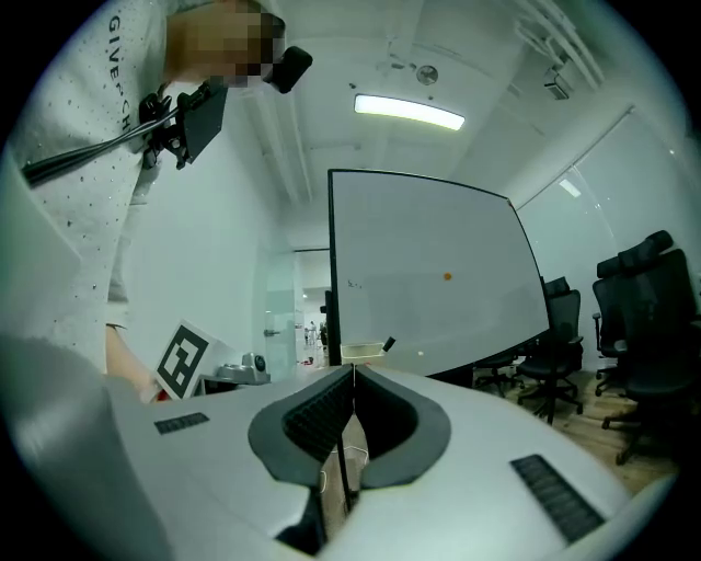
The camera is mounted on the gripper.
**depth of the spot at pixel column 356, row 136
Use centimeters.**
200 centimeters

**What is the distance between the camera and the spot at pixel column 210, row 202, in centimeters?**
113 centimeters

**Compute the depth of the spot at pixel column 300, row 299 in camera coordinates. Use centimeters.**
267 centimeters

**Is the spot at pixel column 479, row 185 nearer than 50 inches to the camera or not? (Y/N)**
N

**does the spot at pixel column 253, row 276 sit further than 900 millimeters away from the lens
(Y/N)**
Y

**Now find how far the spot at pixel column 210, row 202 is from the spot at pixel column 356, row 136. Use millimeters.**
2137 millimeters

